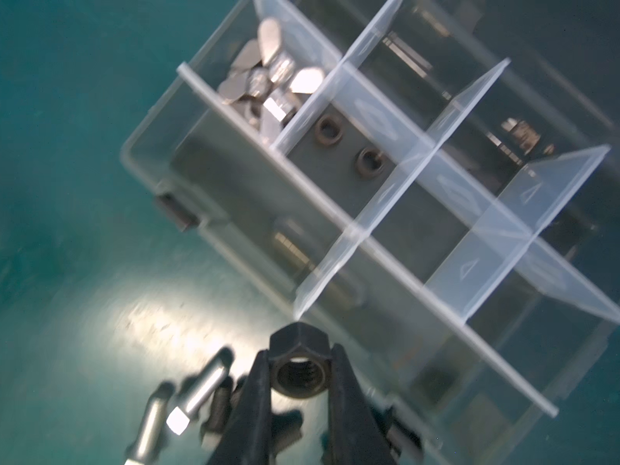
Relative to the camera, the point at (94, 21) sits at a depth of 7.4in.
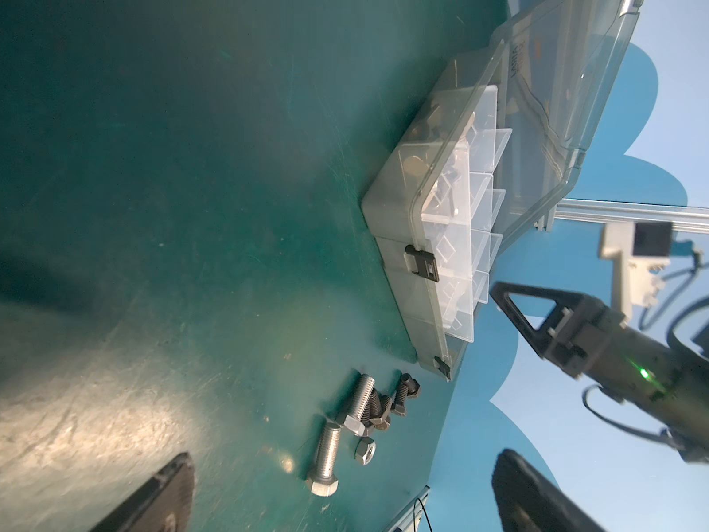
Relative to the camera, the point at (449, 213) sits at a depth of 10.0in.
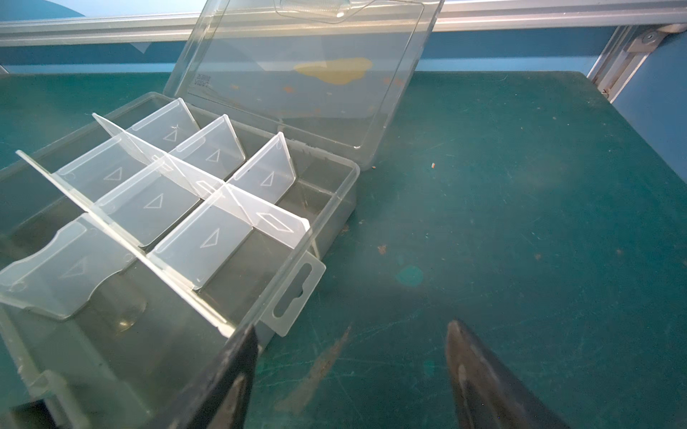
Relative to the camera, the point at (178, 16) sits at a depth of 14.5in.
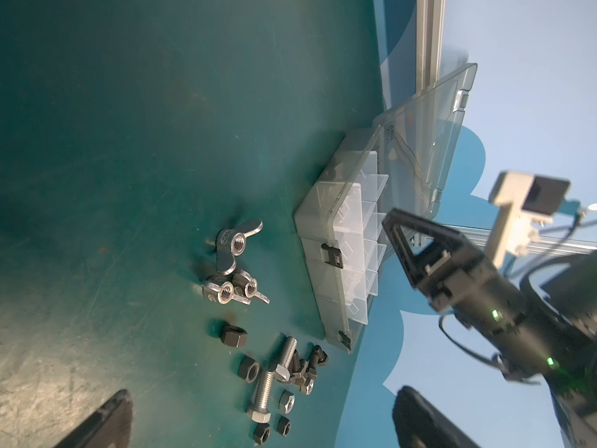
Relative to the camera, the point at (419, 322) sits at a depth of 32.0in.
